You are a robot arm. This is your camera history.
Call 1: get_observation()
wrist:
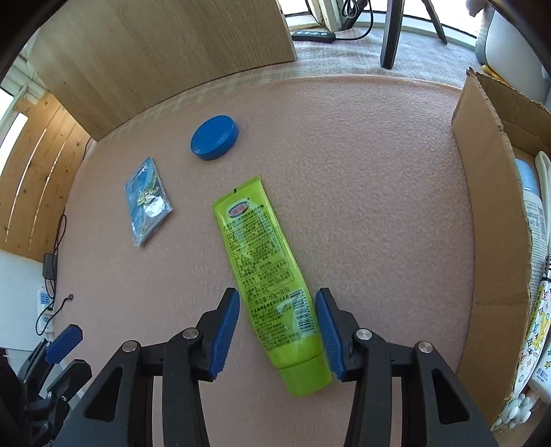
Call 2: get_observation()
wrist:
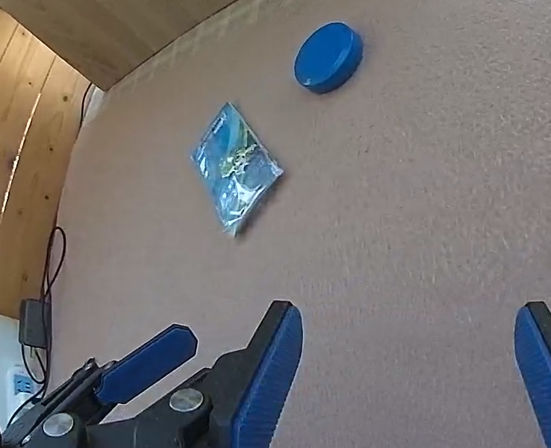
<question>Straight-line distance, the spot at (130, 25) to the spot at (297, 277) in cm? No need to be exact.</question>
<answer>Around 41cm.</answer>
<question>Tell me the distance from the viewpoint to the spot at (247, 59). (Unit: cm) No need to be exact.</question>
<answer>Around 38cm.</answer>
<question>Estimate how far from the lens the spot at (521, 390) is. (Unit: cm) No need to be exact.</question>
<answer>Around 16cm.</answer>
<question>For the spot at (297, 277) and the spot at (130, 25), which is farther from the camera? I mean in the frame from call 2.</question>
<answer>The spot at (130, 25).</answer>
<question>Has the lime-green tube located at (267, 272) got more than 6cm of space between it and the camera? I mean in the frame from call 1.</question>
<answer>Yes.</answer>
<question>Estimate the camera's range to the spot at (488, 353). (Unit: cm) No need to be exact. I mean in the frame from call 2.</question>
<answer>Around 17cm.</answer>
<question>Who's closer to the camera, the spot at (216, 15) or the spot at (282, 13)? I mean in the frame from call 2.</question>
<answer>The spot at (282, 13).</answer>
